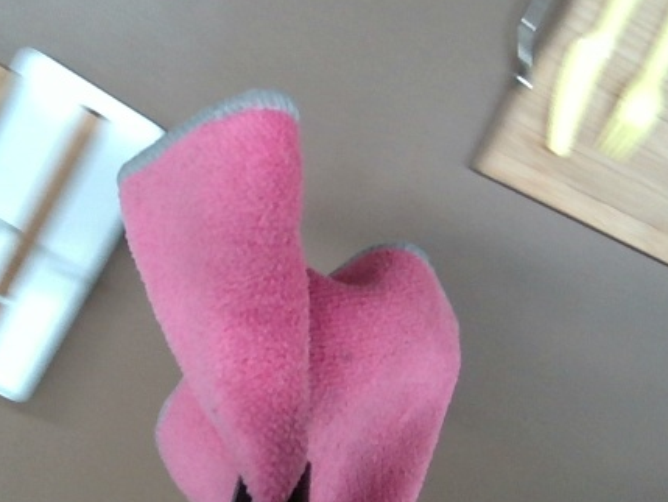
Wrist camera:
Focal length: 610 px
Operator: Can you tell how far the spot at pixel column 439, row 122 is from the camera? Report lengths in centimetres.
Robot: It's 43.7 centimetres away.
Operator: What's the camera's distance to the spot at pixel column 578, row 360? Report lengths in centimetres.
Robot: 48.7 centimetres from the camera.
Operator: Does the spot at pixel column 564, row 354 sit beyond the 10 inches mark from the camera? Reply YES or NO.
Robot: YES
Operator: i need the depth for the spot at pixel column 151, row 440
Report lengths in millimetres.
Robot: That's 473 millimetres.
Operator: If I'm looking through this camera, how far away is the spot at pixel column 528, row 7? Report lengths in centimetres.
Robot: Around 42.2 centimetres.
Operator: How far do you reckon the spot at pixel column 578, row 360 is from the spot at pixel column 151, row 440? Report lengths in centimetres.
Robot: approx 35.0 centimetres
